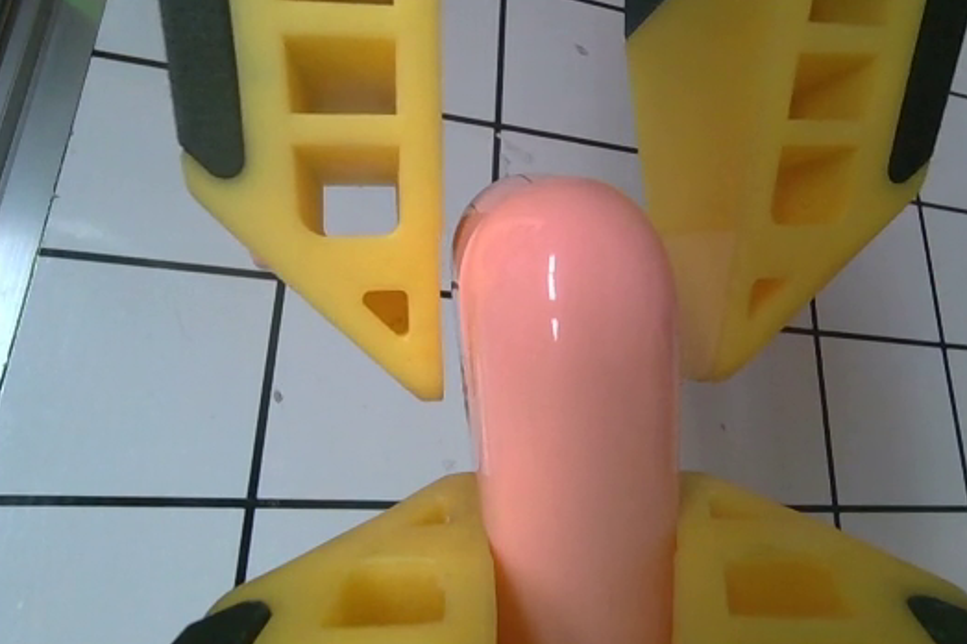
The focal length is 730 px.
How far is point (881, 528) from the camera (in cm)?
40.8
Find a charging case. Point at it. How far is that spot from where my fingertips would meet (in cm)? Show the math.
Where the fingertips would meet: at (579, 519), depth ≈ 9.3 cm
Charging case: at (564, 428), depth ≈ 6.8 cm
Forward = object depth − fingertip depth = 6.8 − 9.3 = -2.5 cm
Right of the fingertips ≈ -0.2 cm
Down from the fingertips ≈ -1.8 cm
Distance = √(forward² + right² + down²) = √((-2.5)² + (-0.2)² + (-1.8)²) = 3.1 cm
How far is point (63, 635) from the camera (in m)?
0.27
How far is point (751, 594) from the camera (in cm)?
7.1
